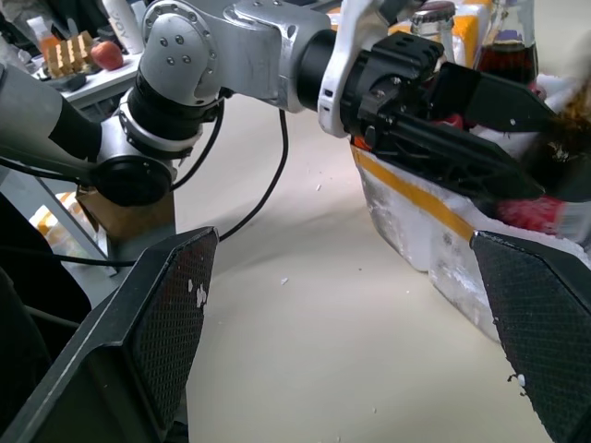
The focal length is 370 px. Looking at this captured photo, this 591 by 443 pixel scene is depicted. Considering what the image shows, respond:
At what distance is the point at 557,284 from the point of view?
0.226ft

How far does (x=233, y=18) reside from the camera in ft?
0.701

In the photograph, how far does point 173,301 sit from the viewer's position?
0.071 meters

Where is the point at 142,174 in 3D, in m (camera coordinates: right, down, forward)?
(-0.127, -0.037, 0.314)

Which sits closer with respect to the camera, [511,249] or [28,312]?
[511,249]

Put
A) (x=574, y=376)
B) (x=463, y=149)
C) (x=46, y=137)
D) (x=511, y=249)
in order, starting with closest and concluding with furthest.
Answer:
(x=574, y=376)
(x=511, y=249)
(x=463, y=149)
(x=46, y=137)

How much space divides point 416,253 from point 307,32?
0.187 meters

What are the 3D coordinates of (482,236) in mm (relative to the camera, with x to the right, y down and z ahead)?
(53, 5, 99)

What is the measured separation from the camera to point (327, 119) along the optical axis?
20.8 centimetres

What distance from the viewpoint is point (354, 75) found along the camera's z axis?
193 millimetres

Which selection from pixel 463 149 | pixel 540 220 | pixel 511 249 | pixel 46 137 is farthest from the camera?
pixel 46 137

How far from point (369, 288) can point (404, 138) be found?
17.0cm

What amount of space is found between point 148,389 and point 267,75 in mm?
200

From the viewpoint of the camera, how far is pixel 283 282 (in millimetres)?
342

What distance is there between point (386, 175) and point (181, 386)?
8.58 inches

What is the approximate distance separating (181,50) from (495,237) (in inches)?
8.39

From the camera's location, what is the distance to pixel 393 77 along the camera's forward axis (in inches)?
7.21

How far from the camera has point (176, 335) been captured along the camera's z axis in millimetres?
71

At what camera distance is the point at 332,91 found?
0.195m

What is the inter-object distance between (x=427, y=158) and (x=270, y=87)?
0.353 ft

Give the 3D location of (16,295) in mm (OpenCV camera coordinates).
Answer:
(-202, 58, 266)

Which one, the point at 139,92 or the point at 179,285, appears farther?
the point at 139,92
